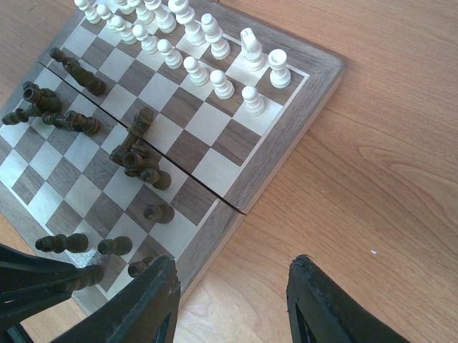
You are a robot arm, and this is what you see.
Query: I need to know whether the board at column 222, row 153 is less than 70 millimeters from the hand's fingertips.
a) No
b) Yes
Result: a)
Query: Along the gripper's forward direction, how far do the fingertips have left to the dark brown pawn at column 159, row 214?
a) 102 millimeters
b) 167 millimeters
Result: a)
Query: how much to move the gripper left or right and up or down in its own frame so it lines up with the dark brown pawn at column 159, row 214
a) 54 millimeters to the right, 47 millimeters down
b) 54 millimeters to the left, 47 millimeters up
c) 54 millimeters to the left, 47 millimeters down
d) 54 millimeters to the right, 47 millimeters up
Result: c)
